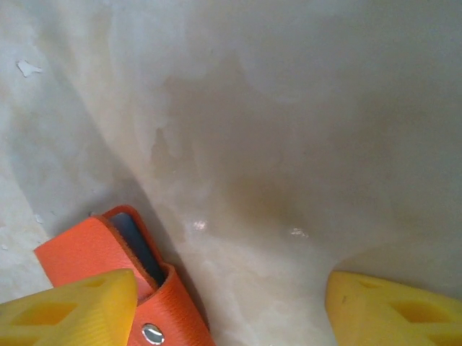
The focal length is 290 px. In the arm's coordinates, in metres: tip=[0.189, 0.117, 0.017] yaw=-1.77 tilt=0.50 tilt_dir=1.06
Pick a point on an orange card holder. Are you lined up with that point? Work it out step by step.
Orange card holder: at (90, 249)
Spot straight below the gripper: (244, 268)
Error right in the image ≈ -0.057 m
Error up in the image ≈ 0.002 m
Image right, in the arm's axes = (cos(yaw), sin(yaw)) = (cos(-1.77), sin(-1.77)) = (-0.198, -0.980)
Image up, in the arm's axes = (-sin(yaw), cos(yaw)) = (0.980, -0.198)
Move = error right · image right + error up · image up = -0.057 · (-0.198, -0.980) + 0.002 · (0.980, -0.198) = (0.013, 0.055) m
Goal = tip + move = (0.189, 0.117) + (0.013, 0.055) = (0.202, 0.172) m
Length of the move = √(0.013² + 0.055²) = 0.057 m
Lined up (within 0.02 m)? 0.057 ≥ 0.02, so no
